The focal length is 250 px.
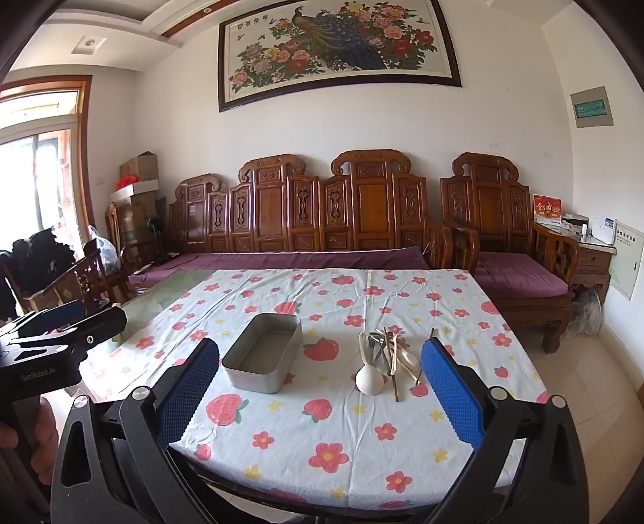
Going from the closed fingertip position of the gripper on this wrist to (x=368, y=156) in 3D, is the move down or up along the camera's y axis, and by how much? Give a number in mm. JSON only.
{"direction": "up", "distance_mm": 773}

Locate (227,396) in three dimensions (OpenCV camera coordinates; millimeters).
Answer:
(-181, 240, 414)

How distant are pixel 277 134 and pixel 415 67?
3.586ft

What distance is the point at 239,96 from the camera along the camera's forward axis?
1.475 meters

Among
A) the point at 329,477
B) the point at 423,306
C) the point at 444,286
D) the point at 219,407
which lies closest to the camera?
the point at 329,477

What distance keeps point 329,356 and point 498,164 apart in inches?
63.69

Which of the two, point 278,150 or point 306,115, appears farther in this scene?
point 278,150

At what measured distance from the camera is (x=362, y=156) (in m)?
1.450

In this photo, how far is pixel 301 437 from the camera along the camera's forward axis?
0.329m

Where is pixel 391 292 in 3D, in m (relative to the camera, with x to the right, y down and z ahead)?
(0.223, 0.065, 0.757)

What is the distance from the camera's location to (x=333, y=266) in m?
1.323

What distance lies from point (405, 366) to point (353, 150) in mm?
1428

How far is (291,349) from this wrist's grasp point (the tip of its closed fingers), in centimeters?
39.4

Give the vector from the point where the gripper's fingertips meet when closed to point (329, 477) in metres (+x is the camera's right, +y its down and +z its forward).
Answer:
(0.010, 0.249, 0.129)

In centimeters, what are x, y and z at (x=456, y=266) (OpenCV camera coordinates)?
(66.4, -2.6, 109.0)

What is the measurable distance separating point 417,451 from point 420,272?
0.699 meters

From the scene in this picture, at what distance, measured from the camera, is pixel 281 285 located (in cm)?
88.3

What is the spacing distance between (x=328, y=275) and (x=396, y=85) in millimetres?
1368

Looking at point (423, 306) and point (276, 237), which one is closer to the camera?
point (423, 306)

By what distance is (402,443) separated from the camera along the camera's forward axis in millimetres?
298

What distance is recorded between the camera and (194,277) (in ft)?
3.408

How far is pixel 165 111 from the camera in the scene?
1.643 metres

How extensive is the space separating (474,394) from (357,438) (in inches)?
13.02

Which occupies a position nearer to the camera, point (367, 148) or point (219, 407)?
point (219, 407)

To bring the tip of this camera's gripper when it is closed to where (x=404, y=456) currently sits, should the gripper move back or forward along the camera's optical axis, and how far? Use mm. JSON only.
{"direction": "forward", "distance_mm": 145}

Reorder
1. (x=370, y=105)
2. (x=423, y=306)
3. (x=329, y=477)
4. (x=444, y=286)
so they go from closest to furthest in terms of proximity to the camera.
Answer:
(x=329, y=477) → (x=423, y=306) → (x=444, y=286) → (x=370, y=105)

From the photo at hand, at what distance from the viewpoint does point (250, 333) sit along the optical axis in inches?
22.09
